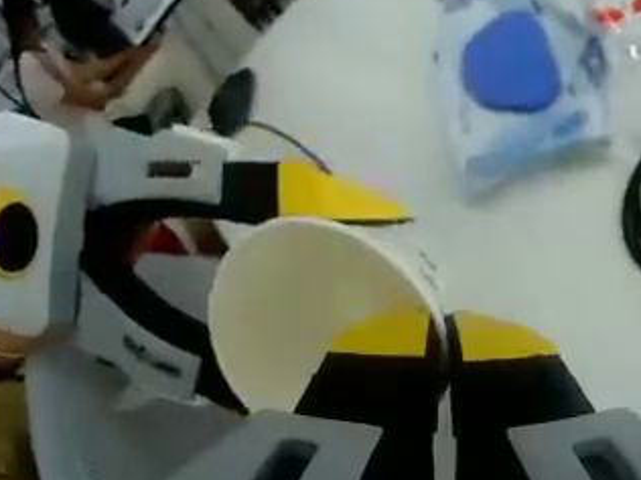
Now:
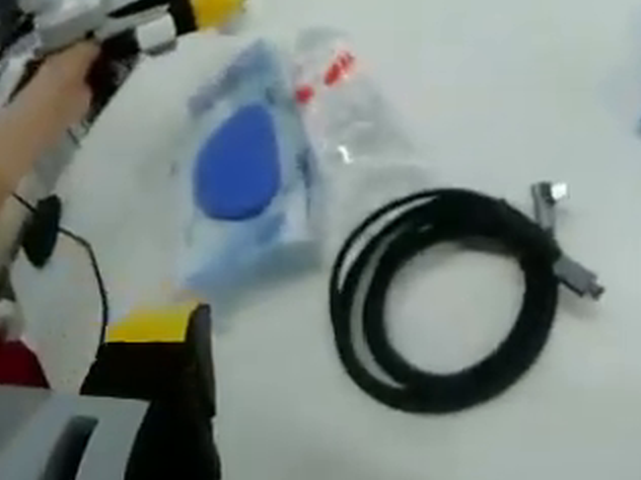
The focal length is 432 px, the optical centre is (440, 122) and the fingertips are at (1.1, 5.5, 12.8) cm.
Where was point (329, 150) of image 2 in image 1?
[636, 69]
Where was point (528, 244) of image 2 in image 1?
out of view
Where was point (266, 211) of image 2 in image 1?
[553, 109]
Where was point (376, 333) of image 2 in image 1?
out of view
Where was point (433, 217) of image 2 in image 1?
out of view
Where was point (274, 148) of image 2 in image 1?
[550, 54]
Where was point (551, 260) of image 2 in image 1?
out of view
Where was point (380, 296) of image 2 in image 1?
out of view
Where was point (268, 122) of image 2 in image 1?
[538, 29]
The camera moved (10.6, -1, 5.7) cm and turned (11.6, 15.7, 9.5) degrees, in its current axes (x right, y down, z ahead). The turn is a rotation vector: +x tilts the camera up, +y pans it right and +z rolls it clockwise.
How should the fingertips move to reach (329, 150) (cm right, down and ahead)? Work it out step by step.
Same point in image 1: (636, 69)
Lens distortion: too large to triangulate
Depth ≈ 21.2 cm
Right of the camera ≈ -5.6 cm
Down from the camera ≈ 1.4 cm
Offset = (right, down, depth) - fingertips = (-5.6, 1.4, 21.2) - (1.1, 5.5, 12.8) = (-6.7, -4.1, 8.4) cm
Would the fingertips close on that exact spot? no
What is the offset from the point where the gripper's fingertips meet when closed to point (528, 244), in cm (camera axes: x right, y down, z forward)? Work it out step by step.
Same point in image 1: out of view, so can't triangulate
Depth ≈ 17.9 cm
Right of the camera ≈ 3.8 cm
Down from the camera ≈ 5.3 cm
Offset = (right, down, depth) - fingertips = (3.8, 5.3, 17.9) - (1.1, 5.5, 12.8) = (2.7, -0.2, 5.1) cm
Would the fingertips close on that exact spot? no
